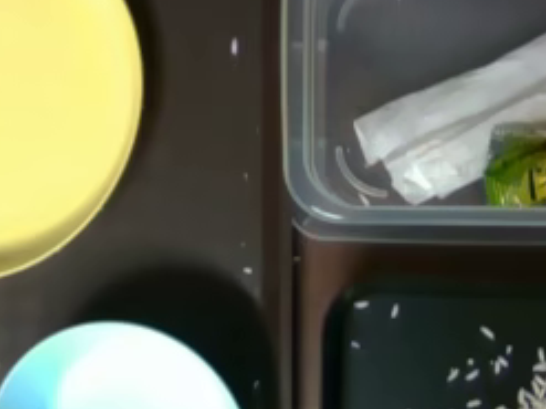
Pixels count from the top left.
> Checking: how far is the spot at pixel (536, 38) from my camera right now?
344mm
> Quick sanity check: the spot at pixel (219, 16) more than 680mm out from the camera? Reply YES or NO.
NO
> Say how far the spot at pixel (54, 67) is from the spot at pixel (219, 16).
87mm
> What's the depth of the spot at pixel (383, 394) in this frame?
338mm
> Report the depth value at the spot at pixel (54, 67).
357mm
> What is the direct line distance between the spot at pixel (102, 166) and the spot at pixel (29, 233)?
51mm
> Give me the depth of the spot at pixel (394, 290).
341mm
